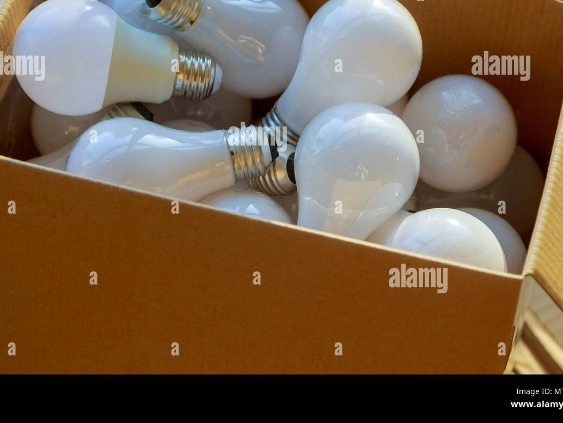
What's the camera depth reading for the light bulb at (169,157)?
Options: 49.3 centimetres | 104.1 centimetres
49.3 centimetres
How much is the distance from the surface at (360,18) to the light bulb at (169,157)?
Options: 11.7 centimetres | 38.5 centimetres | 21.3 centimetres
11.7 centimetres
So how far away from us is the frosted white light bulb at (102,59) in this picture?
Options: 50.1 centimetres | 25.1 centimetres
50.1 centimetres
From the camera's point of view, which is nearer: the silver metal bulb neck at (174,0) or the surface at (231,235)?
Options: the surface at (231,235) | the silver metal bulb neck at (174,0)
the surface at (231,235)
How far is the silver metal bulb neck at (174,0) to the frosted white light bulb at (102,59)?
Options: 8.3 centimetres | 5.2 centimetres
5.2 centimetres
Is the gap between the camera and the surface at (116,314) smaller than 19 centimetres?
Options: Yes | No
No
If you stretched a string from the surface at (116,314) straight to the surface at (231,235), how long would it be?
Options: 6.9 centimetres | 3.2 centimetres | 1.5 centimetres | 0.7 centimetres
6.9 centimetres
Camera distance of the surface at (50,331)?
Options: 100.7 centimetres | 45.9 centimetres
45.9 centimetres
